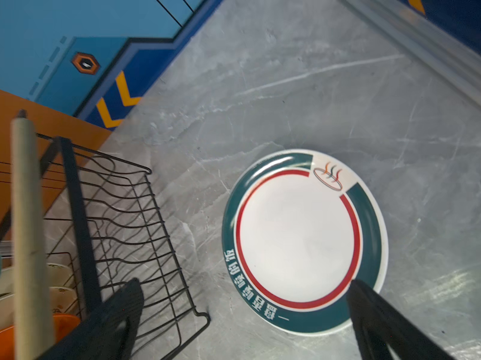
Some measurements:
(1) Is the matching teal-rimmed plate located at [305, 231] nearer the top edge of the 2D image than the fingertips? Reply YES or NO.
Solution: YES
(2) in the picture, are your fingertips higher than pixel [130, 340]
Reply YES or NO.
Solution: YES
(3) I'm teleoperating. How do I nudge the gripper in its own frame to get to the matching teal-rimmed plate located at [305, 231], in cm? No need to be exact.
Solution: right by 7, then down by 7, then forward by 12
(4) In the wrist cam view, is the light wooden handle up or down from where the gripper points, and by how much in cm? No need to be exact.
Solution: down by 6
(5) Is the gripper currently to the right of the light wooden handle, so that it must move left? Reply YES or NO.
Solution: YES
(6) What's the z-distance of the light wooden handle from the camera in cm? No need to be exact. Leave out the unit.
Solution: 14
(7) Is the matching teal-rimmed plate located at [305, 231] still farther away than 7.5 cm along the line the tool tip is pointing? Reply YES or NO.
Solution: YES
